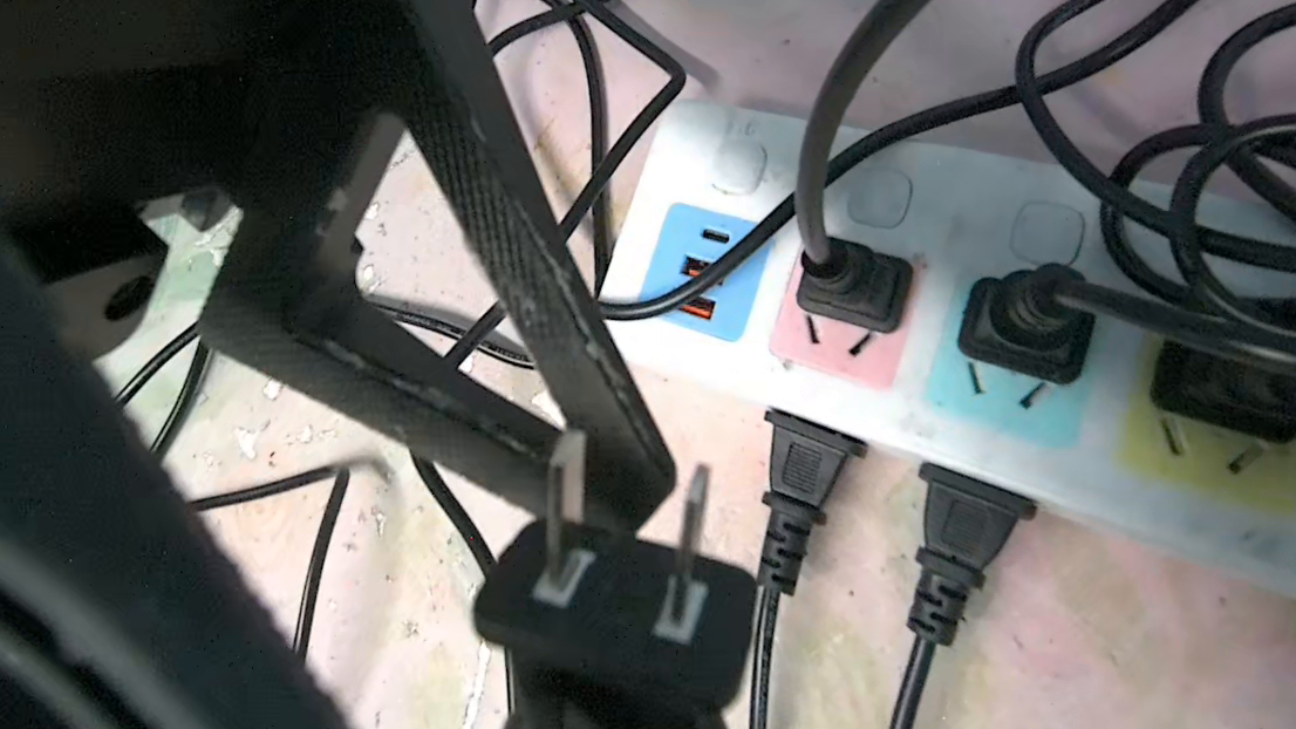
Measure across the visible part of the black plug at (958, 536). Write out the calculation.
Physical span ~ 4.0 cm
Edges: (917, 634), (982, 481)
Apparent span = sqrt((982 - 917)**2 + (634 - 481)**2) = 166 px
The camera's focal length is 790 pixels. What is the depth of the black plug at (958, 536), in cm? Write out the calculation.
Distance from the camera = focal length * physical span / apparent span = 790 * 4.0 / 166 = 19.0 cm
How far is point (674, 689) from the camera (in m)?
0.073
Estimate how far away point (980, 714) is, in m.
0.204
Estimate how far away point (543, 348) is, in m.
0.114
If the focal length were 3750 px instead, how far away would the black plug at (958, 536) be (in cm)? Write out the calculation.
Distance from the camera = focal length * physical span / apparent span = 3750 * 4.0 / 166 = 90.4 cm
